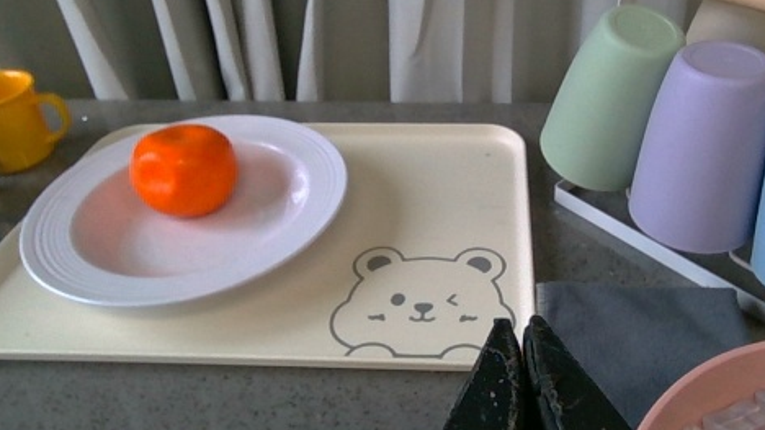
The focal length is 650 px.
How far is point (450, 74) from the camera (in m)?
0.63
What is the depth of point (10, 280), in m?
0.45
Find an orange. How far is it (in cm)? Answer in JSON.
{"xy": [182, 165], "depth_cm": 45.8}
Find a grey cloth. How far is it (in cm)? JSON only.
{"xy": [636, 337], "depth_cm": 37.1}
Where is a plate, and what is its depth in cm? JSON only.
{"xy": [98, 247], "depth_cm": 44.6}
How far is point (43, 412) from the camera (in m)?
0.36
